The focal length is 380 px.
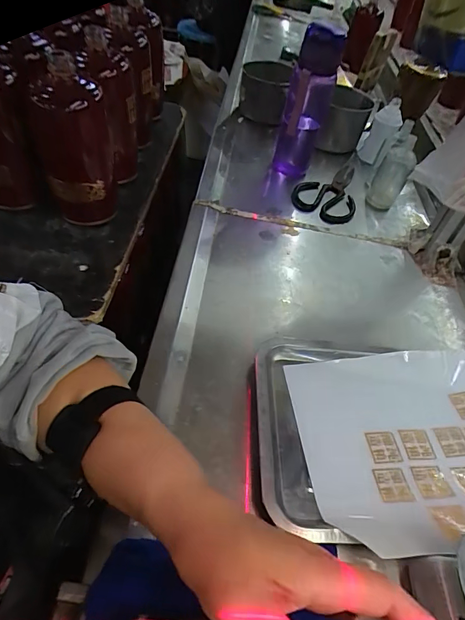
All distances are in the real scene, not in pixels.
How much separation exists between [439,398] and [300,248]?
0.274 meters

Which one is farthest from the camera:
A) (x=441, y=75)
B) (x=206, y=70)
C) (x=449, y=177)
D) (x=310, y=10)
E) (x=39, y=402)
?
(x=206, y=70)

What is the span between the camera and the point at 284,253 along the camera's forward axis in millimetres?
562

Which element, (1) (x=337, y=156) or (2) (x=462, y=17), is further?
(1) (x=337, y=156)

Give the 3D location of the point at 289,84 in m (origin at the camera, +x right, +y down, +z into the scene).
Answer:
(0.104, -0.414, 0.706)

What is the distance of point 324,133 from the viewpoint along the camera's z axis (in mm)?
743

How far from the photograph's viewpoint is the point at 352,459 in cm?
37.5

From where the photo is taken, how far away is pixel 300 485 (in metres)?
0.351

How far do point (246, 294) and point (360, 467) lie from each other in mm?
244

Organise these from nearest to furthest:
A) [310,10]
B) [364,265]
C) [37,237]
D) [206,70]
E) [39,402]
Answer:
[39,402], [37,237], [364,265], [310,10], [206,70]

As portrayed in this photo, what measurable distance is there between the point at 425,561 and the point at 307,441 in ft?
0.427

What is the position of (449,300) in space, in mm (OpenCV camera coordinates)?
(310, -13, 549)

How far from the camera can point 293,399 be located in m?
0.407

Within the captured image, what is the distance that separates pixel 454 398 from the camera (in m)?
0.440

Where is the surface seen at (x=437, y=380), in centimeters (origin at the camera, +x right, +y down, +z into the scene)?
(23.7, 8.1, 44.3)

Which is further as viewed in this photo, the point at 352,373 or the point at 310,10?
the point at 310,10

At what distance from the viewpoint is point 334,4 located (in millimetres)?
1202

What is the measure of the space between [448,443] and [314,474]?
16.0cm

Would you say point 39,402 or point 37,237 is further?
point 37,237

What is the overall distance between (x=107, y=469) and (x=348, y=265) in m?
0.445

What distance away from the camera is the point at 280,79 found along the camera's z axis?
2.323 feet

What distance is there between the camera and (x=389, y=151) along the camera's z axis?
25.46 inches

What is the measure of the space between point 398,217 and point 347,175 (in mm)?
128
